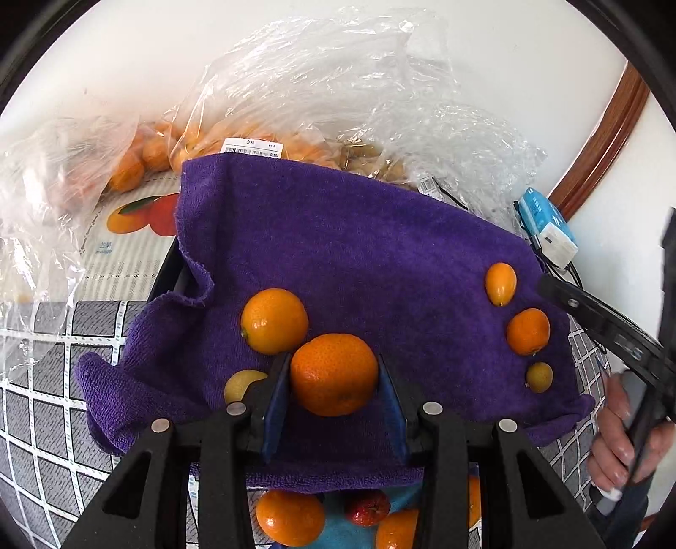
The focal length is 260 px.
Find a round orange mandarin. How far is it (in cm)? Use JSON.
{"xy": [334, 374], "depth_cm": 9.9}
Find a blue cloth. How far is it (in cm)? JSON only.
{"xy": [338, 511], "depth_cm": 9.9}
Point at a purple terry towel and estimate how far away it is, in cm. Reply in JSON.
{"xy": [338, 254], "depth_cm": 18.7}
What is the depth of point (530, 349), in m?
0.166
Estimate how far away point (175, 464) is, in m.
0.053
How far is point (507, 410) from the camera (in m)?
0.154
